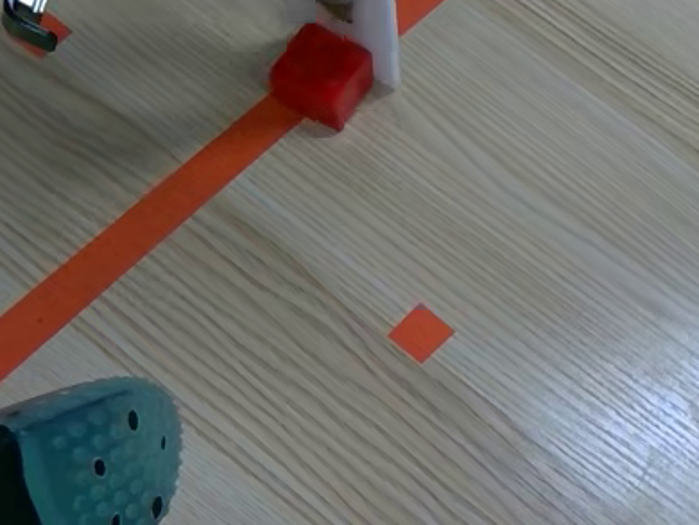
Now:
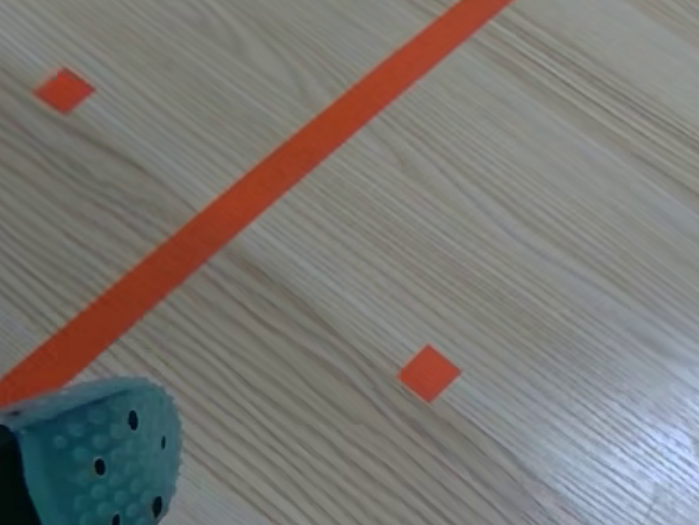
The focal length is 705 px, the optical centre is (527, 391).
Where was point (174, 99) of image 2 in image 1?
[155, 44]
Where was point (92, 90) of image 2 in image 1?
[69, 33]
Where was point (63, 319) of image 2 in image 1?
[43, 273]
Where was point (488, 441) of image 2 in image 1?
[481, 402]
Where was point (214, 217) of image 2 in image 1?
[198, 169]
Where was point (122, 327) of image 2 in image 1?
[105, 282]
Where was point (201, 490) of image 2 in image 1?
[188, 449]
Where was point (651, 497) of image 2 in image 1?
[646, 460]
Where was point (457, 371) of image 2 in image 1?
[450, 331]
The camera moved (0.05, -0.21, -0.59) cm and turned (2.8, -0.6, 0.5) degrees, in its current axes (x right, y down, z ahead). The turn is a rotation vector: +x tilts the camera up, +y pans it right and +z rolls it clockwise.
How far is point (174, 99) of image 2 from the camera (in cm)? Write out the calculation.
In image 1: (155, 44)
Lens distortion: too large to triangulate
Estimated depth ~ 32.8 cm
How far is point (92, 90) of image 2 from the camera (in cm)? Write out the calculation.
In image 1: (69, 33)
Lens distortion: too large to triangulate
Estimated depth ~ 32.3 cm
